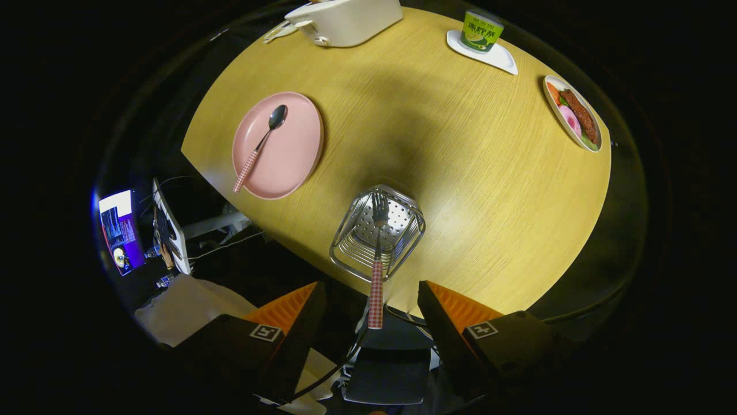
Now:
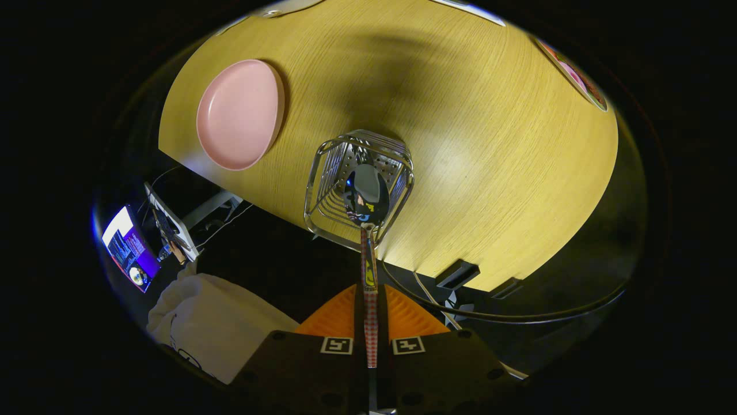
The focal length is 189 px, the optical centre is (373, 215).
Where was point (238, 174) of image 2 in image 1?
[259, 202]
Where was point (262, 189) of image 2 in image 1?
[280, 220]
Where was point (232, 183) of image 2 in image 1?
[251, 208]
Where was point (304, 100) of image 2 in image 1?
[339, 149]
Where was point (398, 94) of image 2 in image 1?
[416, 157]
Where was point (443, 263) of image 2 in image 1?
hidden
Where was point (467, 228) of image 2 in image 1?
[460, 275]
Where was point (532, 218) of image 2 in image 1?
[519, 266]
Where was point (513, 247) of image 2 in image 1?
[501, 293]
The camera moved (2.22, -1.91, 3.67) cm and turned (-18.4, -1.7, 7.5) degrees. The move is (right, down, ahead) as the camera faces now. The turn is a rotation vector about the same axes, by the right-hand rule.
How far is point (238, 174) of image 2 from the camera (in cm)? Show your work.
Match in image 1: (259, 202)
Lens distortion: too large to triangulate
Depth ≈ 26.5 cm
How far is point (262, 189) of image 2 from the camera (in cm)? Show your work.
Match in image 1: (280, 220)
Lens distortion: too large to triangulate
Depth ≈ 27.5 cm
